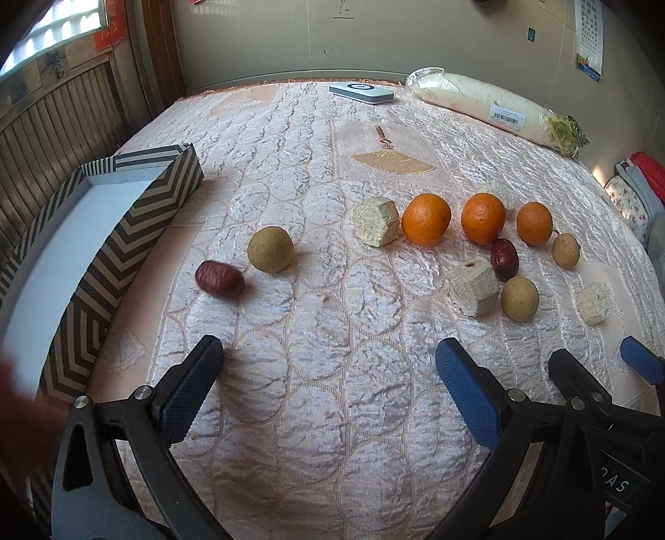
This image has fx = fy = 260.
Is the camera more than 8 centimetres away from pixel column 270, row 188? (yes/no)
yes
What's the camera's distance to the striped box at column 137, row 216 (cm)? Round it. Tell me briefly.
About 13 centimetres.
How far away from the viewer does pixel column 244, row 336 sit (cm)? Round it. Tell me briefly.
12 centimetres.
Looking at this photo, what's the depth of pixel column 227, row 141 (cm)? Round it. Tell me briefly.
Around 24 centimetres.
